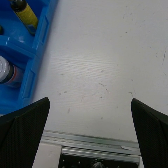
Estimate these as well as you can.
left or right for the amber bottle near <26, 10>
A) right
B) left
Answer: B
